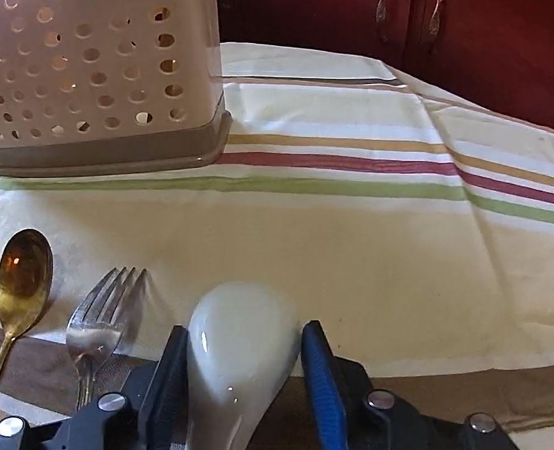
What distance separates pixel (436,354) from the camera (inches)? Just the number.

4.7

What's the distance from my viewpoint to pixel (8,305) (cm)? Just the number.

12.0

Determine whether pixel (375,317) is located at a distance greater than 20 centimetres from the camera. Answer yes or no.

no

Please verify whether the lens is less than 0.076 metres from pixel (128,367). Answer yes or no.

no

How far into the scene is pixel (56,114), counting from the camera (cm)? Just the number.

16.4

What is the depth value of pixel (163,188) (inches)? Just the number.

7.2

